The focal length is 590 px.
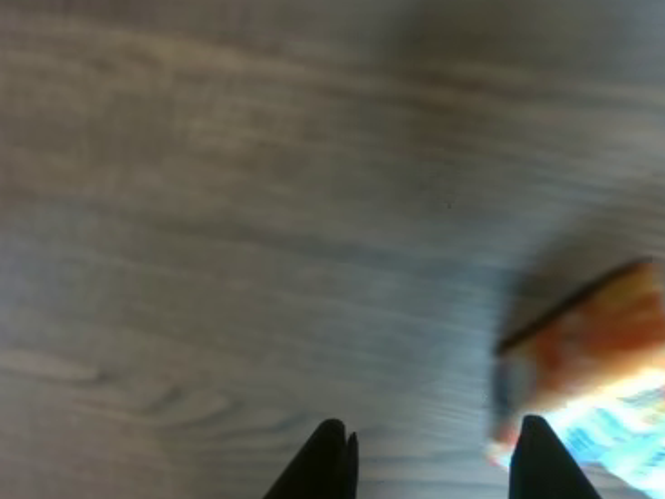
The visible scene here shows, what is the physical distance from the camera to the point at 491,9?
0.590 feet

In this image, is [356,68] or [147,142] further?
[147,142]

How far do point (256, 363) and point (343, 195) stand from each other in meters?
0.095

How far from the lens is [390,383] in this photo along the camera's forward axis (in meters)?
0.255

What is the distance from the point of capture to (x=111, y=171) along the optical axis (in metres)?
0.253

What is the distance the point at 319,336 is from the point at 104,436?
147 mm

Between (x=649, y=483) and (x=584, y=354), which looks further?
(x=649, y=483)

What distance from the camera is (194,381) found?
11.45 inches

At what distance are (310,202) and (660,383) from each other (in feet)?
0.450

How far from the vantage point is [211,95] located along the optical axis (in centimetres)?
22.4

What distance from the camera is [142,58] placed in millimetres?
228

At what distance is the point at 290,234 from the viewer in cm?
23.9

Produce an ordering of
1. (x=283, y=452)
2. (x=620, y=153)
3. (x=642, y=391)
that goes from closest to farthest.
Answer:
1. (x=642, y=391)
2. (x=620, y=153)
3. (x=283, y=452)

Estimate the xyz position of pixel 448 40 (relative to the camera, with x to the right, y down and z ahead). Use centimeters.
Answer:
(3.8, -6.8, 18.8)

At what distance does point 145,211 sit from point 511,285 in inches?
5.99

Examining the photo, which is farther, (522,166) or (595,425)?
(522,166)

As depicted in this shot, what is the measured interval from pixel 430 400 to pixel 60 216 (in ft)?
0.583

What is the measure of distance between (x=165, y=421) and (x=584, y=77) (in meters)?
0.251

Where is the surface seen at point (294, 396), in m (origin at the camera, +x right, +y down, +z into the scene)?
(-0.016, 0.067, 0.275)

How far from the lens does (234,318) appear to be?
26.7cm

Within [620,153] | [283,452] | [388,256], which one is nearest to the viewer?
[620,153]

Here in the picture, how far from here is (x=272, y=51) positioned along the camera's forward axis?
21.0cm

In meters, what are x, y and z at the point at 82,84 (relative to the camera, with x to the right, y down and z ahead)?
(-0.094, -0.063, 0.241)
